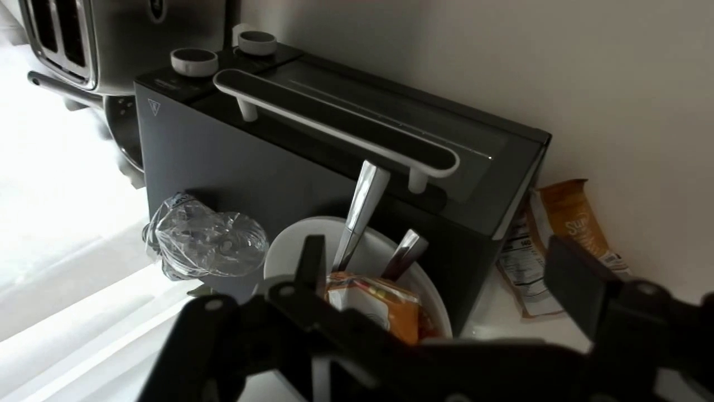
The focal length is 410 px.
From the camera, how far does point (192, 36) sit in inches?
20.02

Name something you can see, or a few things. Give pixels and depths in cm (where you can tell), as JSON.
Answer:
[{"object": "toaster", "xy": [162, 49]}, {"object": "black microwave", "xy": [223, 161], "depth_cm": 36.0}, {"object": "orange packet", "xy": [403, 323], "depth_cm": 25.8}, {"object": "white plate", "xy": [293, 243], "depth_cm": 33.2}, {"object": "table", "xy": [491, 321], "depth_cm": 53.6}]

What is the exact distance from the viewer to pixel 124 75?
1.547 ft

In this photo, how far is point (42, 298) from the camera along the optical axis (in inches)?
25.48

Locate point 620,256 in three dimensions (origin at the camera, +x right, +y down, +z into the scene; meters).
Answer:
(0.259, 0.052, 0.405)

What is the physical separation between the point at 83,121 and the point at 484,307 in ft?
2.773

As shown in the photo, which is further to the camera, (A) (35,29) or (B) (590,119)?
(A) (35,29)

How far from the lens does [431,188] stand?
30.0 centimetres

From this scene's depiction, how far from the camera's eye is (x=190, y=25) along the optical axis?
50.2 centimetres

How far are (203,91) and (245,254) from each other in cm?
15.4

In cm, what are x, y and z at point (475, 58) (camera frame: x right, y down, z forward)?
(11.8, -14.7, 41.5)

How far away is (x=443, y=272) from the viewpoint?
290mm

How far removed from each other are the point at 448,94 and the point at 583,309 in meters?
0.346

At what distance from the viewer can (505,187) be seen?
1.031 ft

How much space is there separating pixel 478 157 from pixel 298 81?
0.657ft

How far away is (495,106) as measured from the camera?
424 mm

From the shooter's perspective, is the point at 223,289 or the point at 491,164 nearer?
the point at 491,164

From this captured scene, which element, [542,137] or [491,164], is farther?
[542,137]
